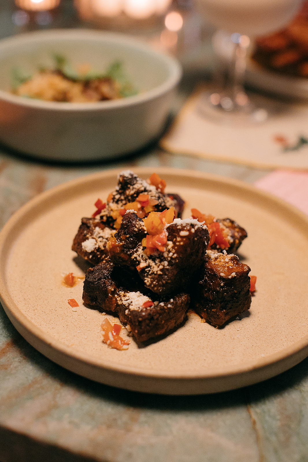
Between the wine glass stem near <237, 72> and the smoked beef cube near <164, 262>, which is at greater depth?
the wine glass stem
The food in background bowl near <73, 82>, the wine glass base near <231, 109>: bigger?
the food in background bowl
The wine glass stem near <237, 72> — how long is it in inches?
2.9 inches
